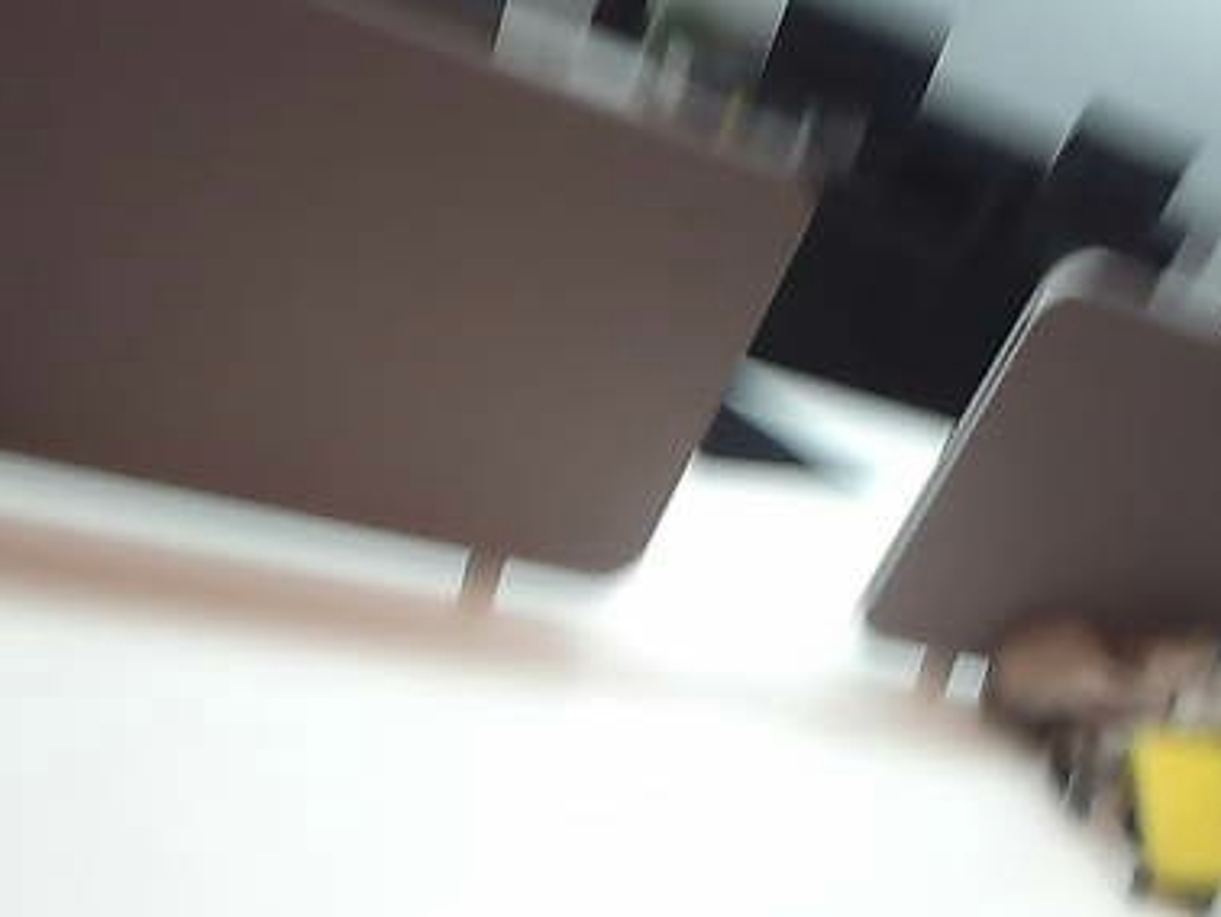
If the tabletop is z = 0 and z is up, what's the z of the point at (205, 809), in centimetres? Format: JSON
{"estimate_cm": 0.0}
